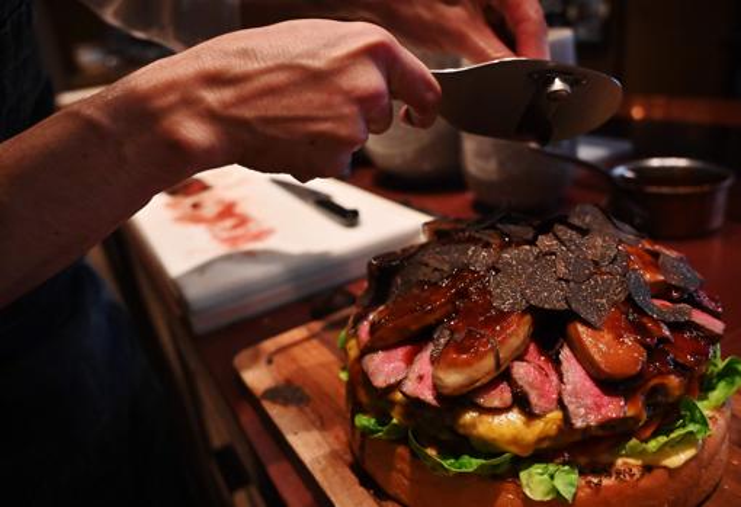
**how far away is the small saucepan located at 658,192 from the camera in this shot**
In camera coordinates, the small saucepan located at 658,192 has a depth of 829 millimetres.

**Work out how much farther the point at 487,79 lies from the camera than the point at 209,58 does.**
Subtracting the depth of the point at 209,58 from that of the point at 487,79 gives 102 millimetres.

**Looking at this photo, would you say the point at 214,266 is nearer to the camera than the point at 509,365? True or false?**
False.

